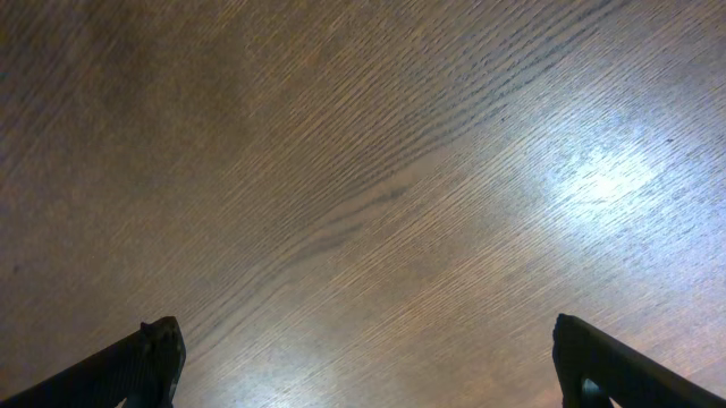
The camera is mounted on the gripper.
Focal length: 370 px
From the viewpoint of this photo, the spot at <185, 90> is 0.21 metres away.
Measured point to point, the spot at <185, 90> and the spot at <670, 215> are 0.31 metres apart.
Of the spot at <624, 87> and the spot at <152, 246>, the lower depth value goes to the spot at <624, 87>.
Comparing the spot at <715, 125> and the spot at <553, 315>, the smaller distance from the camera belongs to the spot at <715, 125>.
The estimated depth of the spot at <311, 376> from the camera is 0.29 metres.
